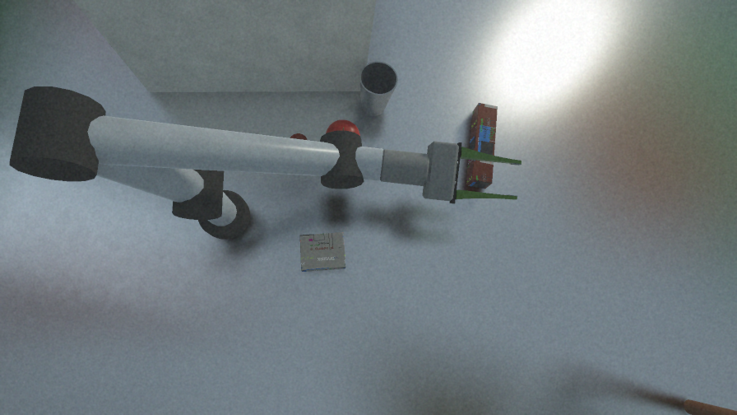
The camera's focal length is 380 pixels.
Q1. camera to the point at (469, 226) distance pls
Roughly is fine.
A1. 0.83 metres

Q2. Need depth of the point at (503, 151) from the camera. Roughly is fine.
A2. 0.89 metres

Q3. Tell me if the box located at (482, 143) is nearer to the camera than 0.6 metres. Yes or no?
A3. no

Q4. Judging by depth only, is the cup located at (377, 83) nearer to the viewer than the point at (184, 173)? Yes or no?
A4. no

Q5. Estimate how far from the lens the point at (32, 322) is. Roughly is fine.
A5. 0.70 metres

